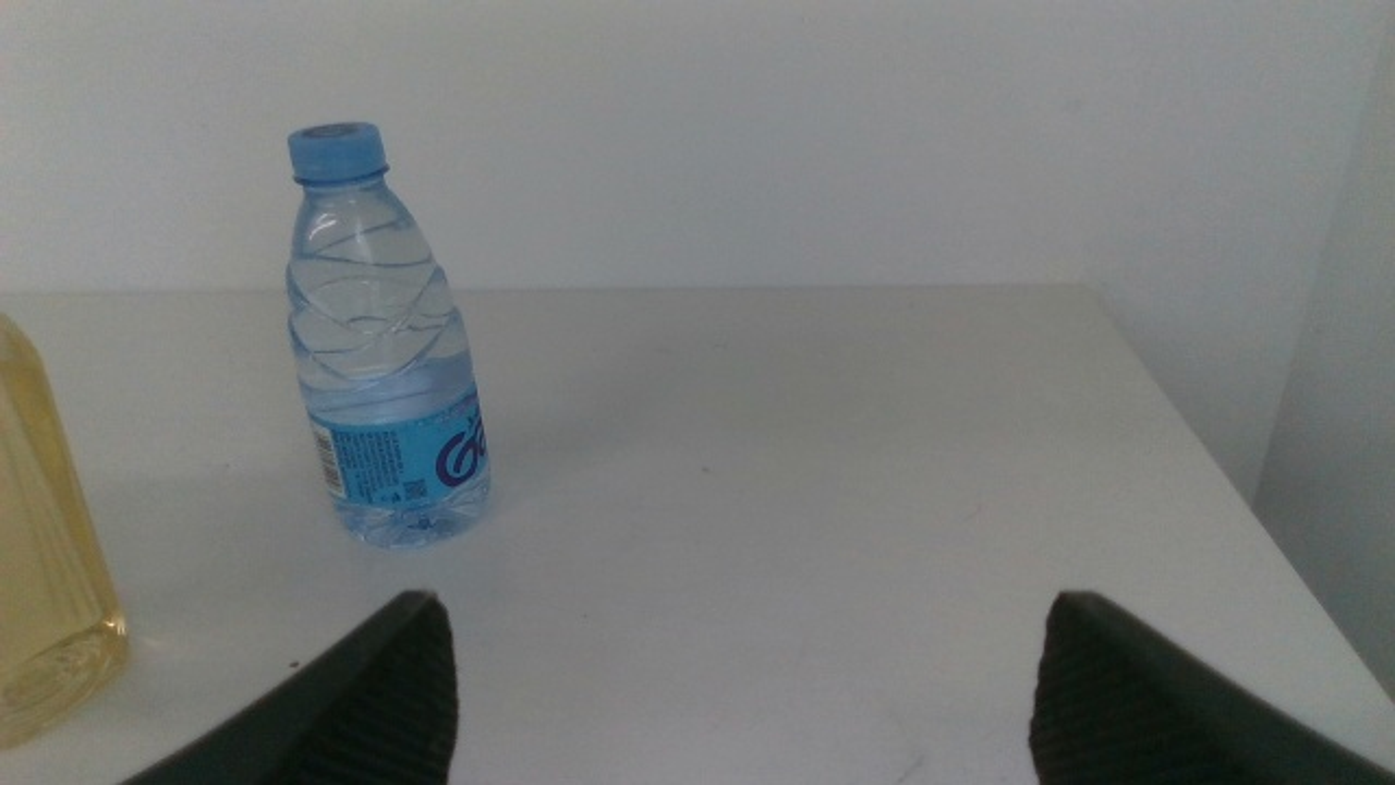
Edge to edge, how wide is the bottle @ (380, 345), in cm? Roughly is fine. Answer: Approximately 6 cm
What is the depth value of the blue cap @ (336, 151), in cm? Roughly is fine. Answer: Approximately 34 cm
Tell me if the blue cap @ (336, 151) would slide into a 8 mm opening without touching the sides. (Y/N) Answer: N
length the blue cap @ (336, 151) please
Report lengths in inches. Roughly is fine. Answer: Approximately 1 in
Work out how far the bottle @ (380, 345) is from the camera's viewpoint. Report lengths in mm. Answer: Approximately 363 mm
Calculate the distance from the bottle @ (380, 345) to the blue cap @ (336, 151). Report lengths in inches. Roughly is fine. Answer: Approximately 3 in
